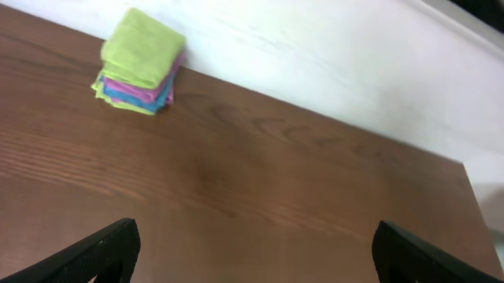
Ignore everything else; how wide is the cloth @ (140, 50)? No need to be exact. 12 centimeters
